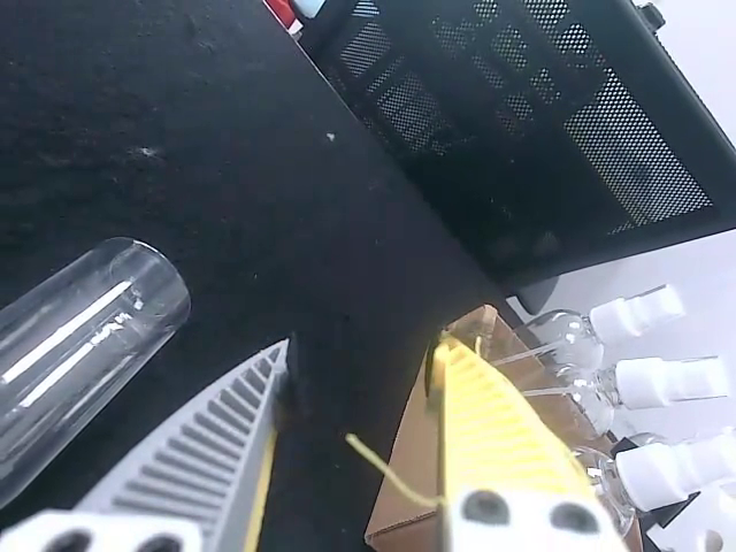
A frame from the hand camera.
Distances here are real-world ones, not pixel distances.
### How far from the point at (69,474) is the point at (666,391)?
roughly 24.0 cm

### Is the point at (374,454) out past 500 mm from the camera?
no

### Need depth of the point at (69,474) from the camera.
roughly 17.7 cm

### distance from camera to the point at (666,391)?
roughly 23.1 cm

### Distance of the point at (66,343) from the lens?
roughly 16.1 cm

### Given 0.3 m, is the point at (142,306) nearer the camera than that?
yes

